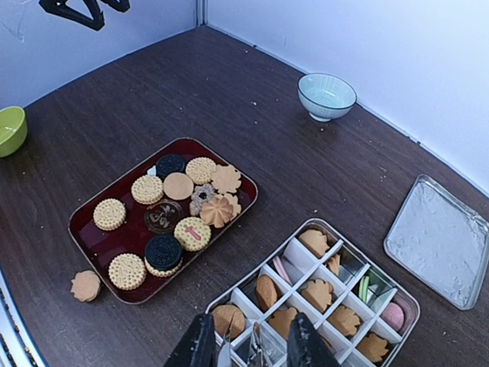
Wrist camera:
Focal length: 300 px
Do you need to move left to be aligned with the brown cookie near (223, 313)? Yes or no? Yes.
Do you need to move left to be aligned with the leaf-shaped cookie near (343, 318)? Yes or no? No.
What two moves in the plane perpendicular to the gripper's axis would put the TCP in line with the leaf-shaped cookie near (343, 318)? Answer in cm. Move 10.5 centimetres right and 18.1 centimetres down.
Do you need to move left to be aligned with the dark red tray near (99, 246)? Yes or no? Yes.
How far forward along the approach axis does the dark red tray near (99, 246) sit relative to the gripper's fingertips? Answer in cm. About 21.8 centimetres, forward only.
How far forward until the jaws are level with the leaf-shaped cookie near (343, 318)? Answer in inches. The leaf-shaped cookie near (343, 318) is 5.3 inches ahead.
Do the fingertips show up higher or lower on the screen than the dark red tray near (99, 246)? The fingertips are lower in the 2D image.
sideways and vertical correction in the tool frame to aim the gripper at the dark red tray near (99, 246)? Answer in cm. It's 19.9 centimetres left and 15.0 centimetres down.
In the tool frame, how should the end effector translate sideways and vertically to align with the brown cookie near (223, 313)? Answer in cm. Move 2.7 centimetres left and 16.5 centimetres down.
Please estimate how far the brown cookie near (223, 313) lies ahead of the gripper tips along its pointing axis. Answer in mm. 136 millimetres forward.
